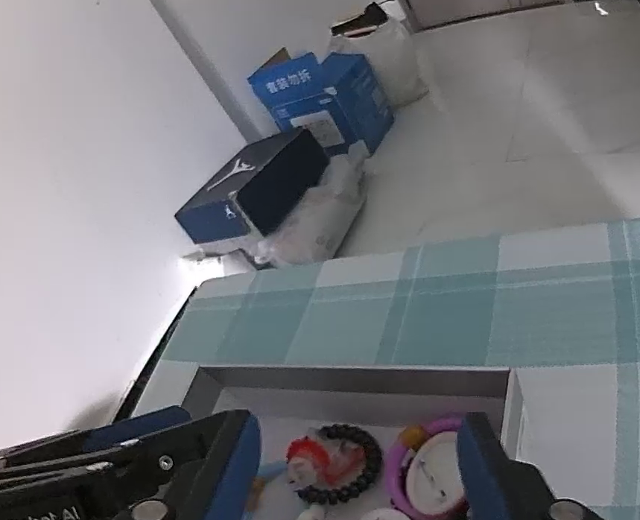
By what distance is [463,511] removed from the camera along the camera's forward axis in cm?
16.5

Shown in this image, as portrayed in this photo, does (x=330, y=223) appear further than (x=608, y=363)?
Yes

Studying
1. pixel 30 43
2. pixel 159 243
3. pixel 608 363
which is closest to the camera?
pixel 608 363

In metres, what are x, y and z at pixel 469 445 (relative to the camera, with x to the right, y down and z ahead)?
(0.034, 0.043, 0.096)

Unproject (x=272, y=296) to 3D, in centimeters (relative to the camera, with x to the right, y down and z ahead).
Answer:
(-3.9, 3.0, 37.8)

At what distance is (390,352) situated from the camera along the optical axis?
0.912ft

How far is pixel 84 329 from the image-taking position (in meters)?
0.974

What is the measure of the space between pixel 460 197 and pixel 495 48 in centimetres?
99.9

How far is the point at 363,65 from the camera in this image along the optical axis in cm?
137.4

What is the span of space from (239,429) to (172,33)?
1331 millimetres

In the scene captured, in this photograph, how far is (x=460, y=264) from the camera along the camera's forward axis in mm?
300

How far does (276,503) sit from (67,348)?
899 millimetres

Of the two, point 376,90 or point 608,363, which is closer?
point 608,363

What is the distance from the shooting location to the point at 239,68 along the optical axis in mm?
1392

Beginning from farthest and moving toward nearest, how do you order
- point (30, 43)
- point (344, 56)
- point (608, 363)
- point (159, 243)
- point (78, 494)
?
point (344, 56)
point (159, 243)
point (30, 43)
point (608, 363)
point (78, 494)

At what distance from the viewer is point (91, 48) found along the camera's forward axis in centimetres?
97.5

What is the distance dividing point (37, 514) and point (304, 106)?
1384 mm

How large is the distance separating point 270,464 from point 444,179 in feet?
3.339

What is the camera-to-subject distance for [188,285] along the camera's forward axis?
1210mm

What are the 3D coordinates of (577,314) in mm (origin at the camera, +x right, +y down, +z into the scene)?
(143, 28, 227)

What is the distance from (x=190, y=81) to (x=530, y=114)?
0.981 metres

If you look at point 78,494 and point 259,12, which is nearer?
point 78,494

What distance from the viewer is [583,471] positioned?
0.168m
